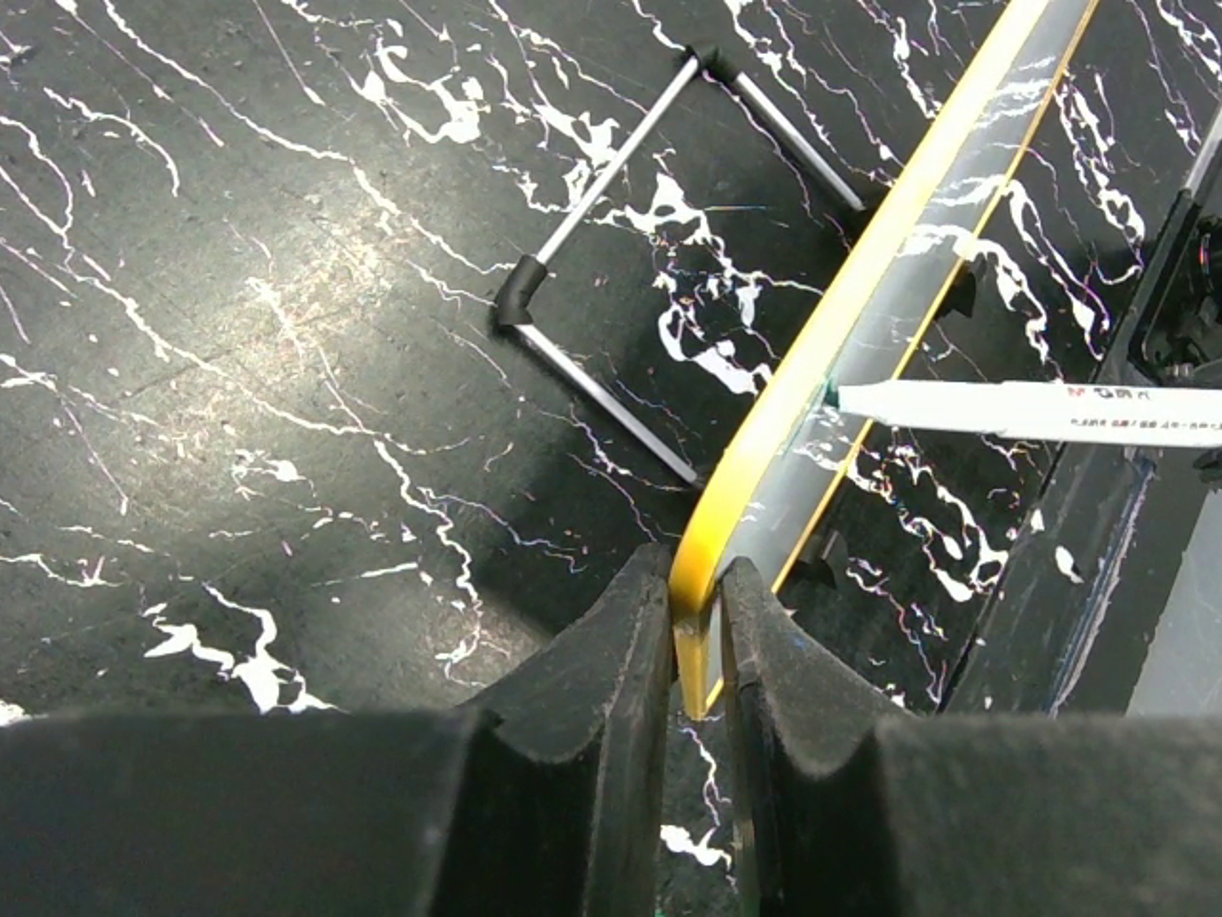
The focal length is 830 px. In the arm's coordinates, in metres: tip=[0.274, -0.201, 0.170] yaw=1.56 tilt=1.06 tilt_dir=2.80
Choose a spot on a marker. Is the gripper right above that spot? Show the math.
Marker: at (1112, 415)
Going straight down, the gripper lands at: (469, 552)
Gap right in the picture ≈ 0.057 m
Gap up in the picture ≈ 0.026 m
Picture right, in the arm's axes = (cos(yaw), sin(yaw)) = (cos(1.56), sin(1.56)) = (0.011, 1.000)
Picture up, in the arm's axes = (-sin(yaw), cos(yaw)) = (-1.000, 0.011)
Move = gap right * picture right + gap up * picture up = 0.057 * (0.011, 1.000) + 0.026 * (-1.000, 0.011) = (-0.025, 0.057) m
New position = tip + move = (0.274, -0.201) + (-0.025, 0.057) = (0.249, -0.144) m
Length of the move = sqrt((-0.025)^2 + 0.057^2) = 0.062 m
Lined up (within 0.02 m)? 0.062 >= 0.02, so no
